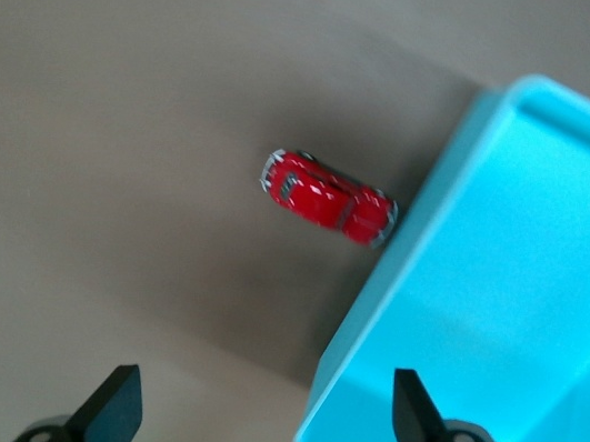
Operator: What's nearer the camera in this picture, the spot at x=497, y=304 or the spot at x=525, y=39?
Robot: spot at x=525, y=39
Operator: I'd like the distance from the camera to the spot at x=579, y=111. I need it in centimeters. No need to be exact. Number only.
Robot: 25
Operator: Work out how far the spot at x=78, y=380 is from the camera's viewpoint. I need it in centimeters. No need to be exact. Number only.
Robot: 48
